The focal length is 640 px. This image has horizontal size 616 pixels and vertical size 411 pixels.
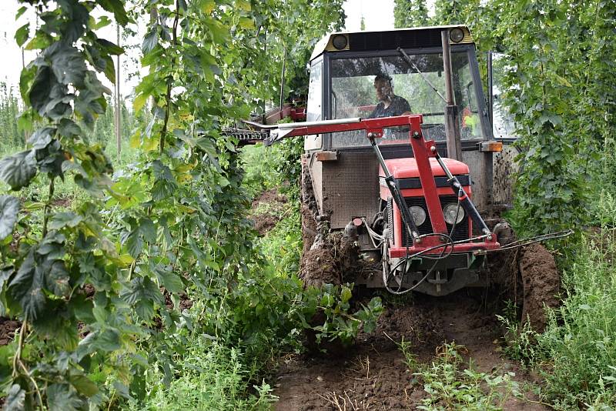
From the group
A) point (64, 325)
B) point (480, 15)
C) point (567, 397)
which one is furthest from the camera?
point (480, 15)

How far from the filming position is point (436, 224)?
194 inches

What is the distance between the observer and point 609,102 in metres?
9.59

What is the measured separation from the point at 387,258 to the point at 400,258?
361 mm

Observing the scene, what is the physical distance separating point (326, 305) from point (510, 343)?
4.93 feet

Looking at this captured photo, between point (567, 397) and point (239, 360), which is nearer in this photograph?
point (567, 397)

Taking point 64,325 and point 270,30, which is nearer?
point 64,325

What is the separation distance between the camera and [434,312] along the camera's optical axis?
6035 millimetres

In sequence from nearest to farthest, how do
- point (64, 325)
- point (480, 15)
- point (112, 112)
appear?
point (64, 325) → point (480, 15) → point (112, 112)

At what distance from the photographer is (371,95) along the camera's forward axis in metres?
5.91

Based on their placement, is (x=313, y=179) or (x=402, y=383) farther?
(x=313, y=179)

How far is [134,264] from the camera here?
107 inches

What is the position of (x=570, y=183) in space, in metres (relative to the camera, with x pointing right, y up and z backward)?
(2.56, 0.21, -6.22)

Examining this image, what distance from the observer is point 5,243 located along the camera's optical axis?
1.91 meters

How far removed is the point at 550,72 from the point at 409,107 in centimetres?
159

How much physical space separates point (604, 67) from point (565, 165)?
4014 millimetres

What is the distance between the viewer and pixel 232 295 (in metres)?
4.95

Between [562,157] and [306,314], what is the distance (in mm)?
3010

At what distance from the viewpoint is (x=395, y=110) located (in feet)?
19.4

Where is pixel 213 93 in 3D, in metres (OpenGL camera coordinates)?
(-0.58, 0.69, -3.96)

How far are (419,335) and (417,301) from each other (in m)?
0.67

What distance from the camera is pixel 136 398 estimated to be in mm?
3104

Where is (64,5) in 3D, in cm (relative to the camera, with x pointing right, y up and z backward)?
(-71, 58, -186)
